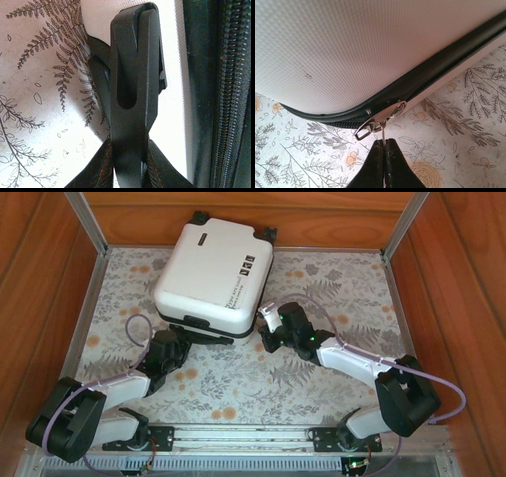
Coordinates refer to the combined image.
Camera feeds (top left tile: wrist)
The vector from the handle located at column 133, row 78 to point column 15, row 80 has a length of 7.2 cm.
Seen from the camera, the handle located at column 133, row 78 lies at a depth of 7.3 cm.
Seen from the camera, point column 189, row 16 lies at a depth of 9.5 cm.
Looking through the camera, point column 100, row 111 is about 15.1 cm away.
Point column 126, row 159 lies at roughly 7.2 cm from the camera.
